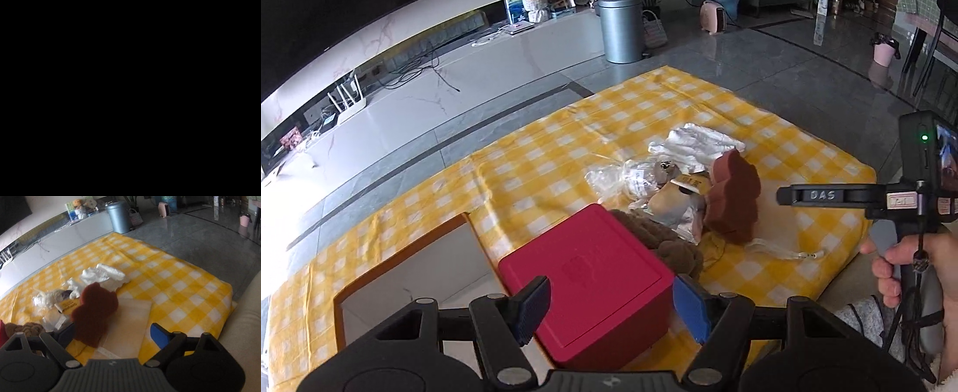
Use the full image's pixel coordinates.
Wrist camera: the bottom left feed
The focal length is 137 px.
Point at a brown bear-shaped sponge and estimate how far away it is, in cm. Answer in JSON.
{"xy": [95, 311], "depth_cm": 24.2}
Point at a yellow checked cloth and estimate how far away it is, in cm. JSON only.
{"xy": [179, 286], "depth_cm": 29.2}
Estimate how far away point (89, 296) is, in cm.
24.5
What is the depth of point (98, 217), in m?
1.55
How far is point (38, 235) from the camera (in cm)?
154.0
